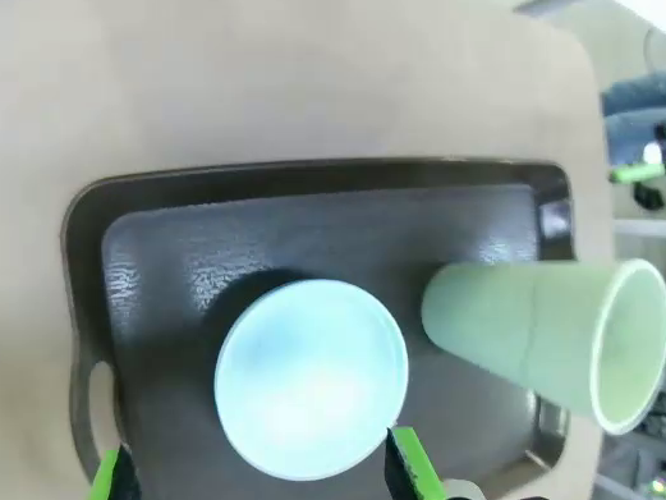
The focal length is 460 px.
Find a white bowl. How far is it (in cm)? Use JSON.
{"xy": [312, 362], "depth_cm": 26.3}
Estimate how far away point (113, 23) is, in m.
0.240
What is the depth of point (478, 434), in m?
0.371
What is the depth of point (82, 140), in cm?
24.5
